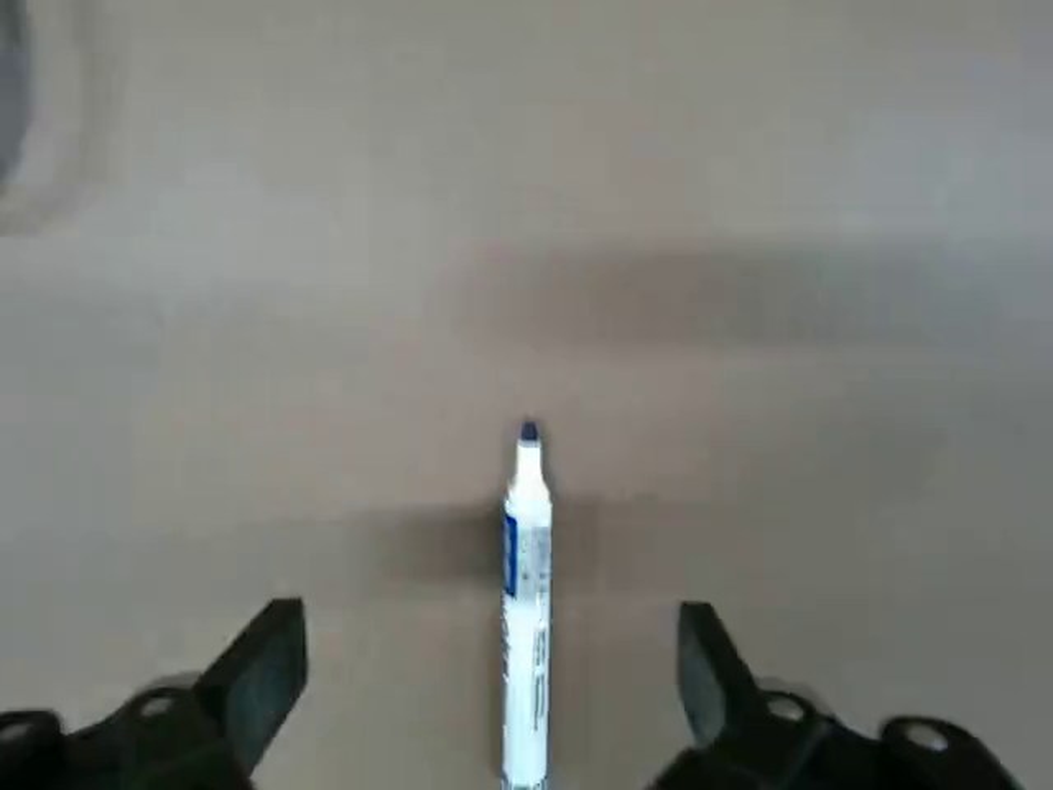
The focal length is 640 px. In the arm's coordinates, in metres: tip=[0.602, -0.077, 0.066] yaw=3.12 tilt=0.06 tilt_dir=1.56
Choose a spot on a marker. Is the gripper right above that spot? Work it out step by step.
Marker: at (528, 502)
Going straight down, the gripper lands at: (507, 525)
Error right in the image: about 0.007 m
Error up in the image: about 0.008 m
Image right, in the arm's axes = (cos(yaw), sin(yaw)) = (cos(3.12), sin(3.12)) = (-1.000, 0.022)
Image up, in the arm's axes = (-sin(yaw), cos(yaw)) = (-0.022, -1.000)
Move = error right * image right + error up * image up = 0.007 * (-1.000, 0.022) + 0.008 * (-0.022, -1.000) = (-0.007, -0.008) m
New position = tip + move = (0.602, -0.077) + (-0.007, -0.008) = (0.595, -0.085) m
Length of the move = sqrt((-0.007)^2 + (-0.008)^2) = 0.011 m
Lined up (within 0.02 m)? 0.011 < 0.02, so yes
